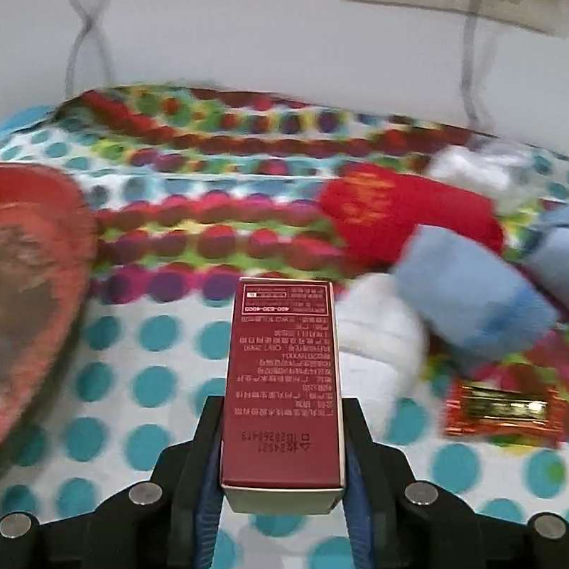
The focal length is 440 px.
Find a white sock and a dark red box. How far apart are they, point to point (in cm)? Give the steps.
White sock: at (381, 334), depth ≈ 18.6 cm
Dark red box: at (282, 377), depth ≈ 10.8 cm
Gap across the image ≈ 4.4 cm
Depth gap = 18.6 - 10.8 = 7.8 cm
Straight-line distance = √(gap across the image² + depth gap²) = √(4.4² + 7.8²) = 9.0 cm
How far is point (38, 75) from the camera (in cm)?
40.4
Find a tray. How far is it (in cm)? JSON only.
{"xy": [12, 406], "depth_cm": 16.5}
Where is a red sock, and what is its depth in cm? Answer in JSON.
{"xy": [395, 214], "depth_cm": 22.6}
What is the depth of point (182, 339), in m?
0.231
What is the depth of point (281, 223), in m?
0.285
